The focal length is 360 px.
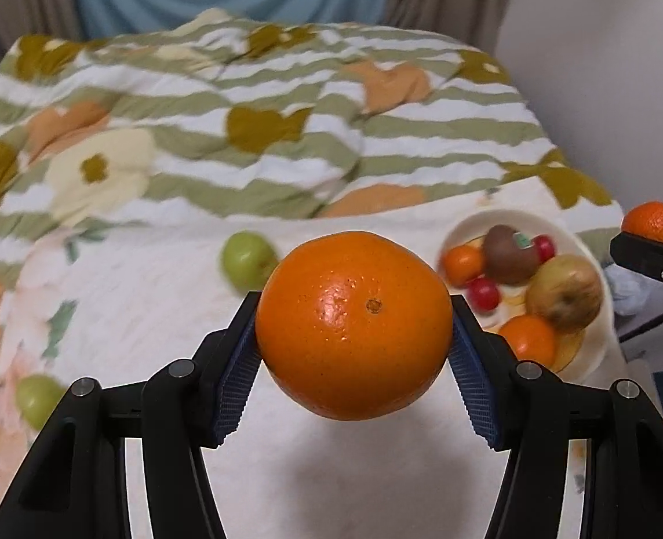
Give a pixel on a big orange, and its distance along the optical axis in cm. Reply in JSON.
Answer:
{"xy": [354, 324], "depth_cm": 8.8}

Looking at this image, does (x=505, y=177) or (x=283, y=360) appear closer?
(x=283, y=360)

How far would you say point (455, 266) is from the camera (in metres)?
0.300

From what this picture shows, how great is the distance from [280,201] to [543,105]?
3.043 feet

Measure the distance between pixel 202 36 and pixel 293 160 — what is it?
682mm

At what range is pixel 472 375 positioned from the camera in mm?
84

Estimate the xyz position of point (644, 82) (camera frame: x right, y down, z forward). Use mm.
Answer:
(722, -394, 491)

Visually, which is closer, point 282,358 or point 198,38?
point 282,358

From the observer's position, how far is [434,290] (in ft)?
0.322

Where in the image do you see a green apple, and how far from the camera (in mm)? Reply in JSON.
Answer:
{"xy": [247, 258], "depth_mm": 288}

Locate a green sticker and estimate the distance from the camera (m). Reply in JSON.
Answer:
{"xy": [523, 240], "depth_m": 0.298}

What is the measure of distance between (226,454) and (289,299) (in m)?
0.220

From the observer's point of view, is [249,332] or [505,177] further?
[505,177]

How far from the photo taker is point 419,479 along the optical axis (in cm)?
24.0

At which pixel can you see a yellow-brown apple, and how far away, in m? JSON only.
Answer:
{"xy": [565, 292], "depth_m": 0.252}

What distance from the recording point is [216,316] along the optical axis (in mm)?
306

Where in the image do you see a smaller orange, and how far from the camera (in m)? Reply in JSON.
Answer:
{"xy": [462, 263], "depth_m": 0.298}

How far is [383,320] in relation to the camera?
0.088 m

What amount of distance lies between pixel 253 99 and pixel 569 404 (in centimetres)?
86.1

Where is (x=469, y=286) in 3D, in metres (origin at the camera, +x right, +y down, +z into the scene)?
(0.122, 0.017, 0.302)

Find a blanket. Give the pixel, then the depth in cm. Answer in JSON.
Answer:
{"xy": [244, 115], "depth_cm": 65.6}

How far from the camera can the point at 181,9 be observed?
3.453 feet

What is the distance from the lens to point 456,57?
0.878m
